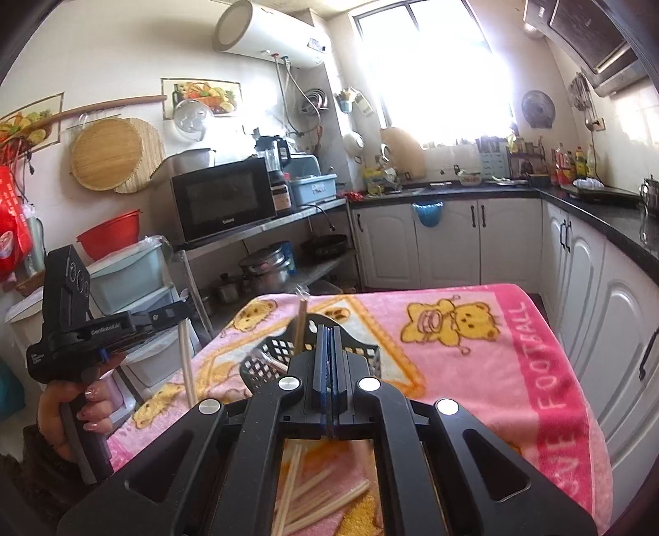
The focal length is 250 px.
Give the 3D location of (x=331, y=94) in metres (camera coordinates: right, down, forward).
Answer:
(0.035, -1.399, 1.653)

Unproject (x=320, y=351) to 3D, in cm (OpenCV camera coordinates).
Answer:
(-0.3, 3.3, 10.1)

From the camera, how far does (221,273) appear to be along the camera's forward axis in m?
1.301

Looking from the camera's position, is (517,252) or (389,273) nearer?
(517,252)

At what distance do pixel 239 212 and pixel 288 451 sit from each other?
0.847 metres

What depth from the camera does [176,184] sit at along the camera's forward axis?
761 millimetres

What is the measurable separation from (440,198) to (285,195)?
0.879 meters

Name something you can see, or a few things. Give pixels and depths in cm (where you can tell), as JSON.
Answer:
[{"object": "basket", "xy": [272, 355]}, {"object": "microwave", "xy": [223, 202], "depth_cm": 87.8}]

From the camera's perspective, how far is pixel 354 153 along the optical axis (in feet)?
6.159

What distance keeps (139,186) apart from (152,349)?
2.415ft

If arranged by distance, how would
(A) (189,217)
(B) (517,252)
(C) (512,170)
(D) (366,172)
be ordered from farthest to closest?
(D) (366,172)
(C) (512,170)
(B) (517,252)
(A) (189,217)

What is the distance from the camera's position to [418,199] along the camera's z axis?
140.7 cm

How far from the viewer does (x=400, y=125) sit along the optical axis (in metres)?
1.823

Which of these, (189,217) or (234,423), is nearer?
(234,423)

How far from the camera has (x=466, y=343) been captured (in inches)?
15.95

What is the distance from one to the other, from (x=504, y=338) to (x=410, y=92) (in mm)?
2130

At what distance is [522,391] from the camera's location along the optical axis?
259 millimetres

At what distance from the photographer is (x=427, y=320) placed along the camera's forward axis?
509 millimetres
